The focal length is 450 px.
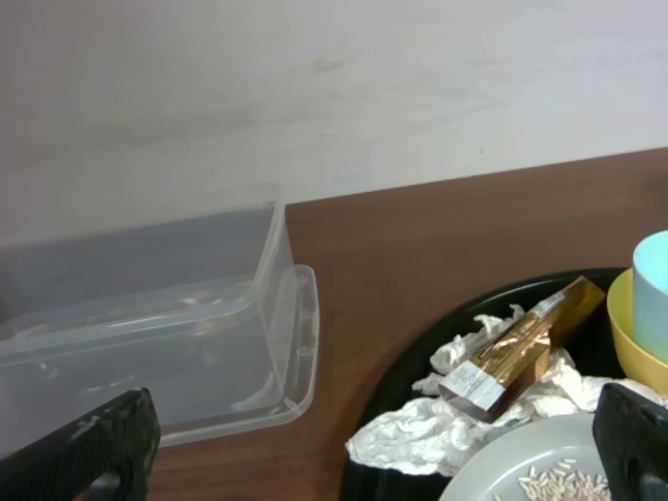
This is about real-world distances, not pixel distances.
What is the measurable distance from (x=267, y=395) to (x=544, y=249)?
28.1 centimetres

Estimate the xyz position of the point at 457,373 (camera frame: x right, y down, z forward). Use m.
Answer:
(0.072, 0.072, 0.257)

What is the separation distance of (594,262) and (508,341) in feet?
0.584

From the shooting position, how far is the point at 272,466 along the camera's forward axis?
0.922 feet

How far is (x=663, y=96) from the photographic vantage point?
53.5 centimetres

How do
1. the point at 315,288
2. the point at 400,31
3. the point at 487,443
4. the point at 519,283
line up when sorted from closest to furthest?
1. the point at 487,443
2. the point at 519,283
3. the point at 315,288
4. the point at 400,31

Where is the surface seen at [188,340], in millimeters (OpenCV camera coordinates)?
(-85, 53, 278)

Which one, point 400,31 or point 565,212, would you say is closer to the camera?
point 565,212

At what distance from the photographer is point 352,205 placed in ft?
1.885

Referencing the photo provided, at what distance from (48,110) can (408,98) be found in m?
0.414

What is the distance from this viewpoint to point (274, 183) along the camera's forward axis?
59.2 cm

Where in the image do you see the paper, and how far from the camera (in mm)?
(414, 423), 261 mm

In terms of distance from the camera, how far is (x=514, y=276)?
1.267ft

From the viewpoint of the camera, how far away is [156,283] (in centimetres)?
46.6

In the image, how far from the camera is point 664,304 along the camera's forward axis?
21.7cm

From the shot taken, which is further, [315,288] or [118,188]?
[118,188]

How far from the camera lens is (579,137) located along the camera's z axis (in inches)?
22.13

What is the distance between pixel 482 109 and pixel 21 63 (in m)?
0.520
